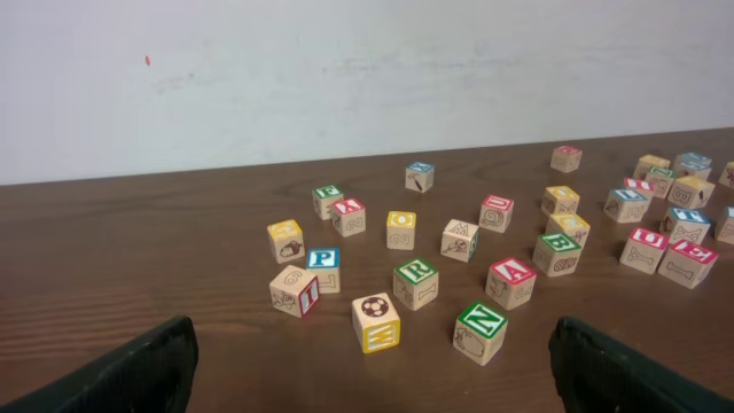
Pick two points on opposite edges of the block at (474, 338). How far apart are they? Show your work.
Real size ≈ 4.0 cm
Opposite edges: (464, 354), (493, 310)
Size in pixels = √((493 - 464)² + (354 - 310)²) = 53 px
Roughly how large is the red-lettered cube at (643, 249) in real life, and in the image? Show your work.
Real size ≈ 4.0 cm
Opposite edges: (635, 269), (651, 232)
Size in pixels = √((651 - 635)² + (269 - 232)²) = 40 px
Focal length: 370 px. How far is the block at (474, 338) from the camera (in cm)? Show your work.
Depth = focal length × real size / size in pixels = 370 × 4.0 / 53 = 27.9 cm
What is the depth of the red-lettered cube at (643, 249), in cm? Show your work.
Depth = focal length × real size / size in pixels = 370 × 4.0 / 40 = 37.0 cm
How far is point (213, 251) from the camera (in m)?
0.409
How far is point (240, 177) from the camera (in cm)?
57.1
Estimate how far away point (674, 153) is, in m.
0.621
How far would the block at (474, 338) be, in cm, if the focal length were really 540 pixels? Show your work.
Depth = focal length × real size / size in pixels = 540 × 4.0 / 53 = 40.8 cm
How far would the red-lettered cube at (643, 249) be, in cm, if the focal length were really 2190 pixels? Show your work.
Depth = focal length × real size / size in pixels = 2190 × 4.0 / 40 = 219.0 cm
